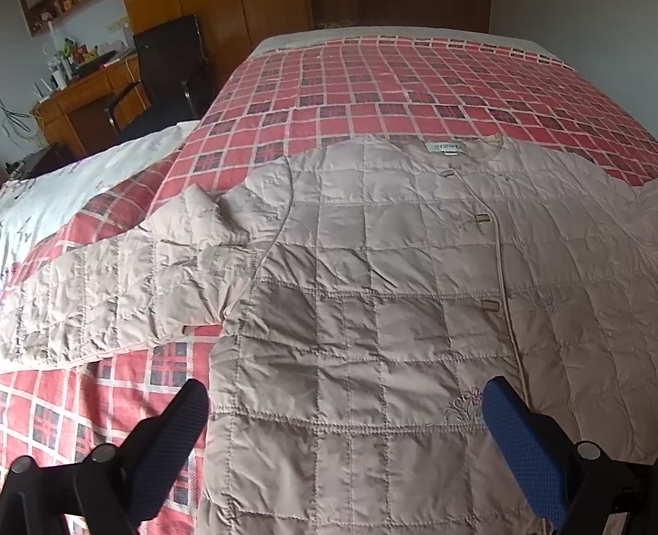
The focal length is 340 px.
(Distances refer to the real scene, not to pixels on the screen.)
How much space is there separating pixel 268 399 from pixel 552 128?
614 millimetres

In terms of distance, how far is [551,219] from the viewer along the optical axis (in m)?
0.330

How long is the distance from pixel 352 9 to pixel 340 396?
240.8 cm

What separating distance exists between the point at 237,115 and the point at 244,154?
0.155 m

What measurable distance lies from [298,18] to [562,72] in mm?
1594

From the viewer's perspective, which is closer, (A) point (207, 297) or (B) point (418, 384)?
(B) point (418, 384)

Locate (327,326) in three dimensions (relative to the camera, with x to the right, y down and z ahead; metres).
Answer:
(-0.001, 0.048, 0.273)

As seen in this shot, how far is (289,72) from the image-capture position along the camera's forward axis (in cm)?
70.7

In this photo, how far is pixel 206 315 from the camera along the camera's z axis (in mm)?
295

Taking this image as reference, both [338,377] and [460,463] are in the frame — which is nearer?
[460,463]

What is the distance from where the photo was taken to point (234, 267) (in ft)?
1.031

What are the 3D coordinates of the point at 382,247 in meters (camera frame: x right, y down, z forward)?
(0.052, -0.020, 0.329)

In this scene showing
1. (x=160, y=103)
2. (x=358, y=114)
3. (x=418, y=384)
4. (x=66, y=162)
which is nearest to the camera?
(x=418, y=384)

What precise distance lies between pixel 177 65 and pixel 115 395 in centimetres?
217.4

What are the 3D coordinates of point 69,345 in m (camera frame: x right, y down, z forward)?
(-0.296, 0.083, 0.296)

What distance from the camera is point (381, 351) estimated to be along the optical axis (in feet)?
0.843

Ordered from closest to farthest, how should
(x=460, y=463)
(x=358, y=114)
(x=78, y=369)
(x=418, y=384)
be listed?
1. (x=460, y=463)
2. (x=418, y=384)
3. (x=78, y=369)
4. (x=358, y=114)

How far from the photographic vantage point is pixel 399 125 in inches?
19.32

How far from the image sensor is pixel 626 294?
252 millimetres

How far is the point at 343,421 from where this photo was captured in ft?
0.728

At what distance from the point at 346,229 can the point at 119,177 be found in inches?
48.69

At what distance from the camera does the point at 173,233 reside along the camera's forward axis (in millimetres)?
374

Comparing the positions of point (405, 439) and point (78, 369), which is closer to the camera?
point (405, 439)
